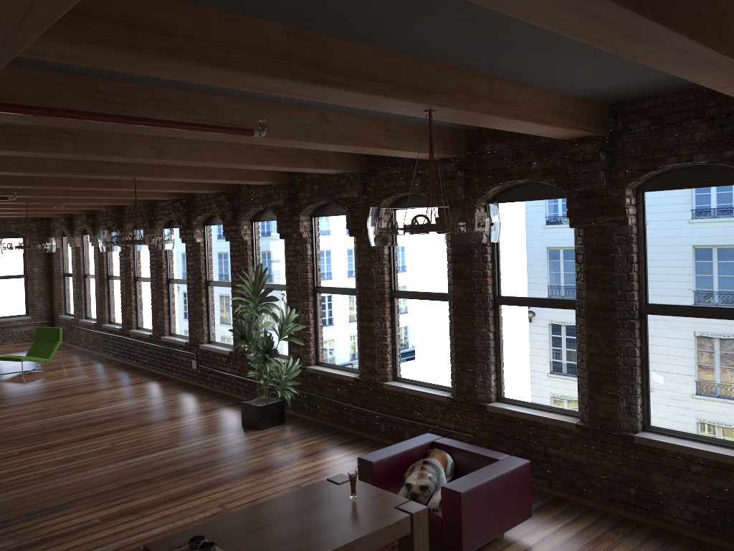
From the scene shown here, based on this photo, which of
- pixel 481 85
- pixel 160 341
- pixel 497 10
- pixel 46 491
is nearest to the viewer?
pixel 497 10

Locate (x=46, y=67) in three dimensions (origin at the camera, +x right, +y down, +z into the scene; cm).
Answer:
(-181, -101, 359)

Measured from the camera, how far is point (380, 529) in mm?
3964

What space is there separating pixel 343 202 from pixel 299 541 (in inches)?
177

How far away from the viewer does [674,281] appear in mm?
5085

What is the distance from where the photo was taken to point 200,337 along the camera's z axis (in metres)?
10.6

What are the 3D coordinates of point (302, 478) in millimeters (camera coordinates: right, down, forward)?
(-646, 2309, 6323)

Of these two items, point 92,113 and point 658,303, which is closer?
point 92,113

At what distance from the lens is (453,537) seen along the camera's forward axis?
14.5 feet

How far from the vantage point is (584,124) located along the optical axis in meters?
4.92

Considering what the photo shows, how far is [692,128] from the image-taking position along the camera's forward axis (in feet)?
15.5

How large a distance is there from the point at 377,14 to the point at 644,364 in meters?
3.82

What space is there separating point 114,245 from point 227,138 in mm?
2812

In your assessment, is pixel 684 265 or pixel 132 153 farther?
pixel 132 153

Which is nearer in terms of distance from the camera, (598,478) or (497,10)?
(497,10)

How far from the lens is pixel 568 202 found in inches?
216

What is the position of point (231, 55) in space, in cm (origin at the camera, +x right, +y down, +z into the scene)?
(-60, -85, 282)

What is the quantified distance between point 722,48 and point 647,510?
3825 millimetres

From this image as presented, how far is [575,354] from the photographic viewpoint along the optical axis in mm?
5723

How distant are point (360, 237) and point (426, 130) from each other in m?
2.02

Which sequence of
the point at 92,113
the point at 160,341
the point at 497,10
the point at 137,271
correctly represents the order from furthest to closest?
the point at 137,271, the point at 160,341, the point at 92,113, the point at 497,10

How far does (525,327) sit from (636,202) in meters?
1.59

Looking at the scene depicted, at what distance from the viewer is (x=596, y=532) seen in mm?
4968
